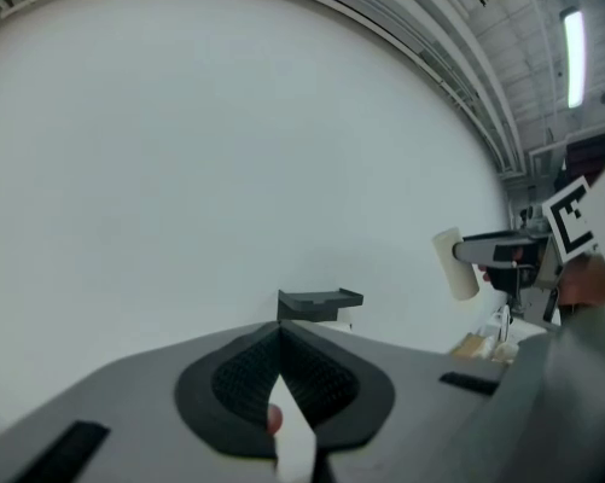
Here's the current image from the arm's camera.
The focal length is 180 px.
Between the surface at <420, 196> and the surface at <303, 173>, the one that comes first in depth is the surface at <303, 173>.
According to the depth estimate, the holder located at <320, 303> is thirty-four centimetres from the camera.
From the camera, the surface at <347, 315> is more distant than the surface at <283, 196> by eight centimetres.
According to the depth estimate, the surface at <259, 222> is thirty-seven centimetres from the camera.
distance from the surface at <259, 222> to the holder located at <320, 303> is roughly twenty centimetres
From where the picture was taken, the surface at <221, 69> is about thirty-three centimetres away.
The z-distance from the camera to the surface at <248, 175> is thirty-six centimetres.
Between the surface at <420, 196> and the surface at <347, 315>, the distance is fifty-five centimetres.
